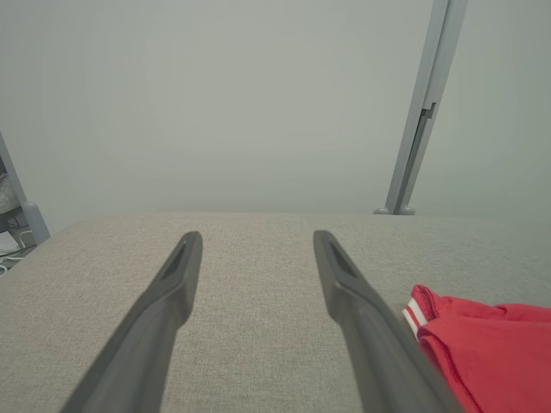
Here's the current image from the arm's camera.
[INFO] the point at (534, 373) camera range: 16.8 cm
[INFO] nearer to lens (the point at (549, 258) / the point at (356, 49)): the point at (549, 258)
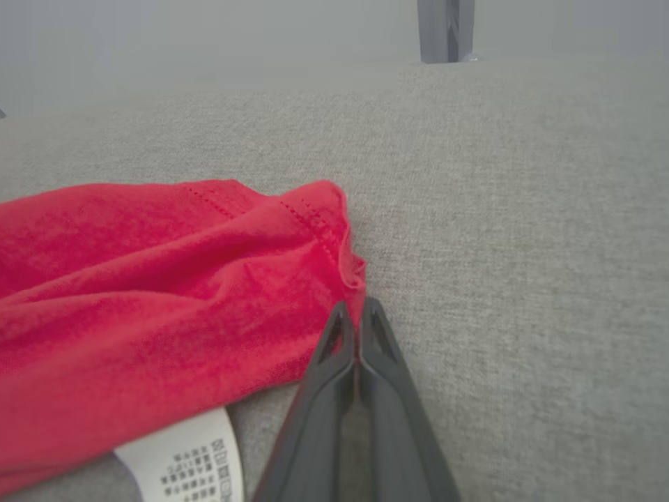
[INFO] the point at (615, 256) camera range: 9.5 cm
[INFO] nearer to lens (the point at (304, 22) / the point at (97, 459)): the point at (97, 459)
